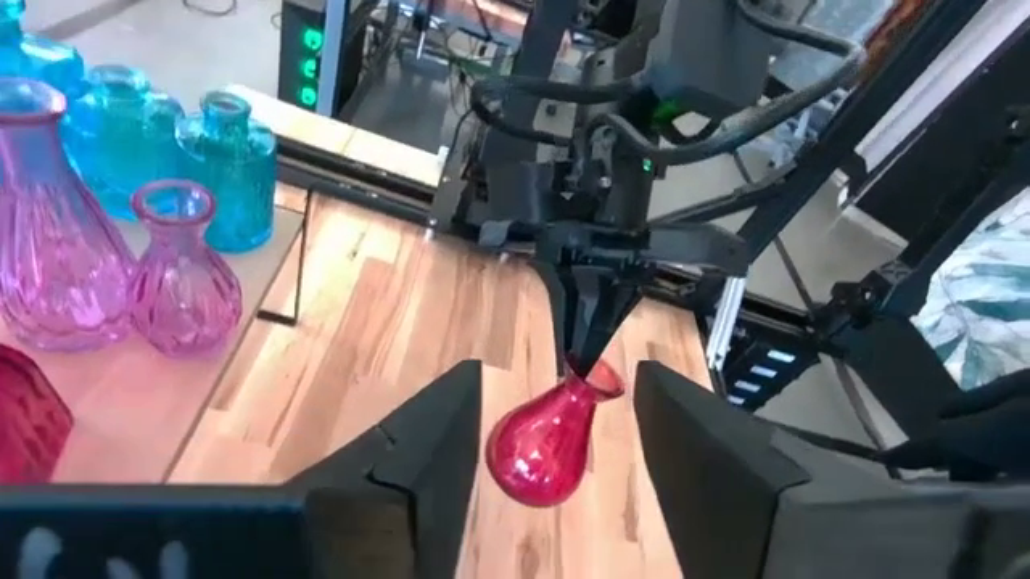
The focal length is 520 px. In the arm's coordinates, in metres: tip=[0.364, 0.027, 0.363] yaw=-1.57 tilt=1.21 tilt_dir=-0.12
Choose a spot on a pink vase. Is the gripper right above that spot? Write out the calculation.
Pink vase: pixel (187, 295)
Spot straight below the gripper: below the picture
Offset right in the picture ≈ -0.153 m
Offset up in the picture ≈ 0.145 m
Picture right, in the arm's axes = (cos(yaw), sin(yaw)) = (cos(-1.57), sin(-1.57)) = (0.001, -1.000)
Picture up, in the arm's axes = (-sin(yaw), cos(yaw)) = (1.000, 0.001)
Move = offset right * picture right + offset up * picture up = -0.153 * (0.001, -1.000) + 0.145 * (1.000, 0.001) = (0.145, 0.153) m
Target = tip + move = (0.364, 0.027) + (0.145, 0.153) = (0.509, 0.180) m
Length of the move = sqrt(0.145^2 + 0.153^2) = 0.211 m
Lined up (within 0.02 m)? 0.211 >= 0.02, so no
